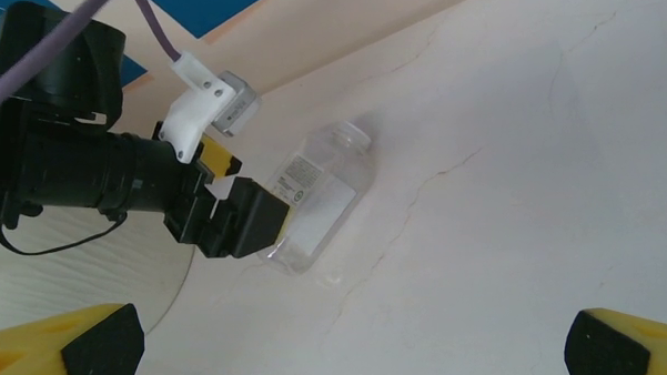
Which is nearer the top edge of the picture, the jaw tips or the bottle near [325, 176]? the bottle near [325, 176]
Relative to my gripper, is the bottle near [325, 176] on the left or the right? left
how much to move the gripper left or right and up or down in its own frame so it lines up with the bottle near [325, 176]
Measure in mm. 30 to the left, 157 down
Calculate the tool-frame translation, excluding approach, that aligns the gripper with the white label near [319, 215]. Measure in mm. 36 to the left, 185 down
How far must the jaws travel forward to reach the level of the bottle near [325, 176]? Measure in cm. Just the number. 37
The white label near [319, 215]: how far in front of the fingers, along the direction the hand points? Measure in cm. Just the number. 34
